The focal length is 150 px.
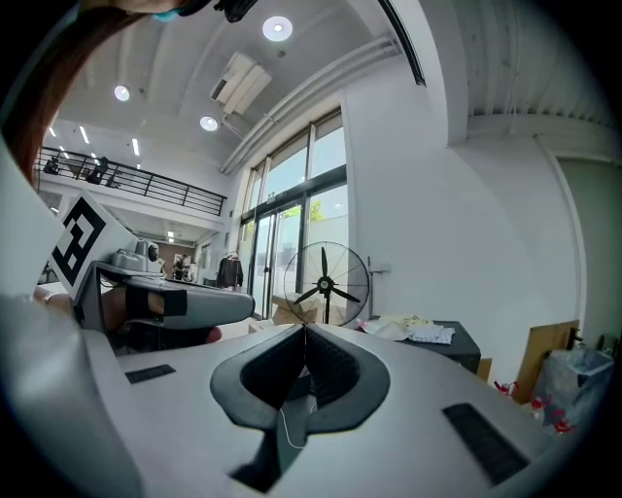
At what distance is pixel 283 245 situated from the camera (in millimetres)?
2669

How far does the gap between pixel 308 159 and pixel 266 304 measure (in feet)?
9.43

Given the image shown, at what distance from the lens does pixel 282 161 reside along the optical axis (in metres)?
3.30

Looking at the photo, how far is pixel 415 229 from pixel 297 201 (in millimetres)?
1975

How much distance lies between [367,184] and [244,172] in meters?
4.14

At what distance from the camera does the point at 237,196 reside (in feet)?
12.89

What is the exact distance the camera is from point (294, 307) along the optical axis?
1535 mm

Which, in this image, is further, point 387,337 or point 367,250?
point 367,250

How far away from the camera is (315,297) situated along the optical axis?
5.626ft

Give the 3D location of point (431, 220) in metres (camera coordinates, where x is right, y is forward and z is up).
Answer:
(1.028, 1.021, 0.265)

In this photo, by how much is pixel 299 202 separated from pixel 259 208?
125.6cm

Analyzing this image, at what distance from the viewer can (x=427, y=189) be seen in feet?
3.46

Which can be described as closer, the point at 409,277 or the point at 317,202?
the point at 409,277

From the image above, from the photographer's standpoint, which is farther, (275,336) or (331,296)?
(331,296)

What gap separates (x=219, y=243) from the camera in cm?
419.8

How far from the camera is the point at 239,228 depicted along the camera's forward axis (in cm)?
396.6

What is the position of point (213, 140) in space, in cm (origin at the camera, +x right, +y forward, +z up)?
(-305.1, 351.9, 353.6)
